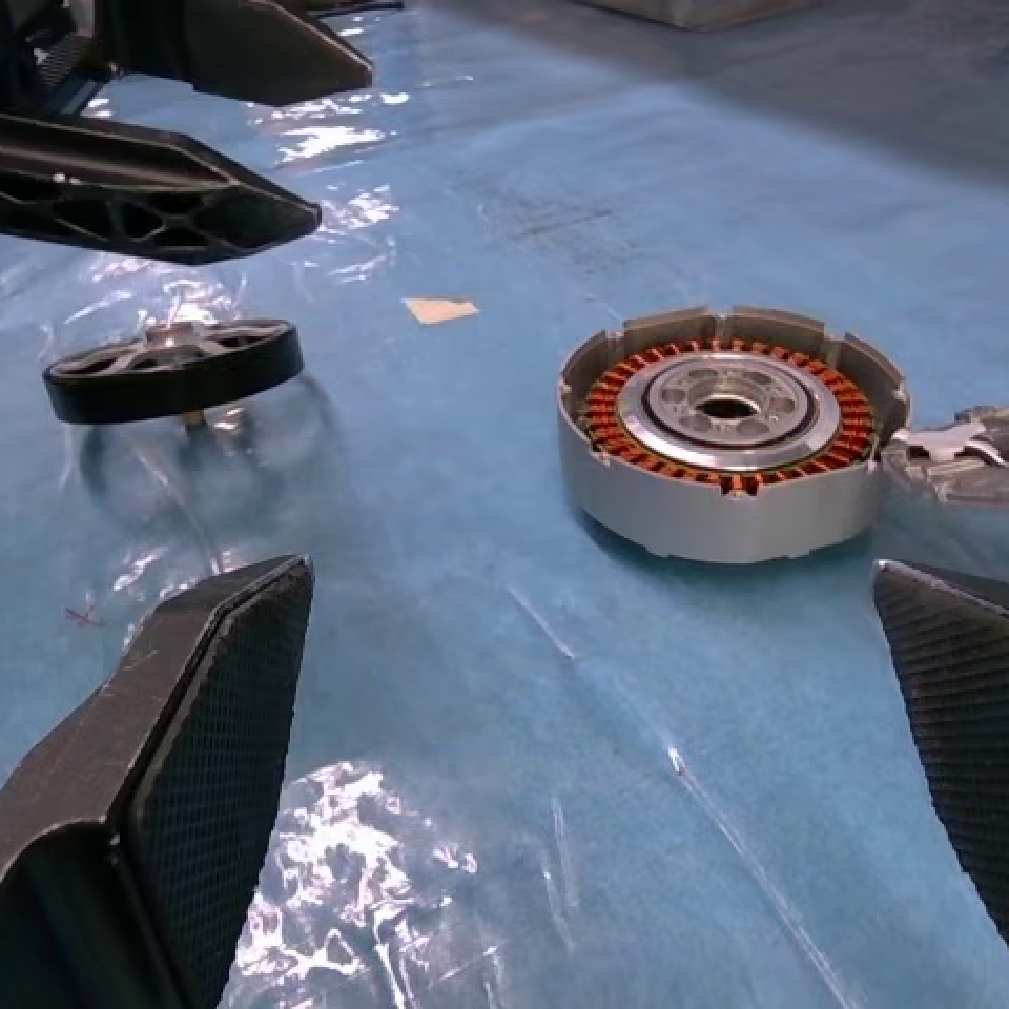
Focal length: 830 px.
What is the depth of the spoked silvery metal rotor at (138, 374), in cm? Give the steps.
Real size: about 7.4 cm
Edges: (45, 380), (303, 366)
Size in the image = sqrt((303 - 45)^2 + (380 - 366)^2) = 258 px
Distance from the camera = focal length * real size / size in the image = 830 * 7.4 / 258 = 23.8 cm
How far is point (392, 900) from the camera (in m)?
0.148
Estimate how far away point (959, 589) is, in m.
0.085
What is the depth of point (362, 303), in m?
0.325
